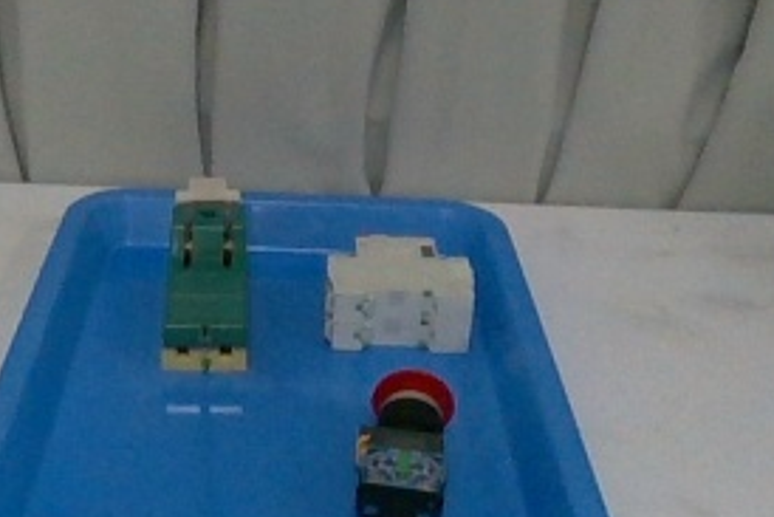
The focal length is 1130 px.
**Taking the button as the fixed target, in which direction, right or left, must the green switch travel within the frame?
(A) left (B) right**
(B)

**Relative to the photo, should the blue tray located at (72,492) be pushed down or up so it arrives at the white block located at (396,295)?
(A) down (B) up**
(B)

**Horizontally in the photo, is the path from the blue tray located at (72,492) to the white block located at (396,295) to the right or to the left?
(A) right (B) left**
(A)

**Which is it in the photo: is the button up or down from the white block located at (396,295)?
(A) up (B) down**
(B)

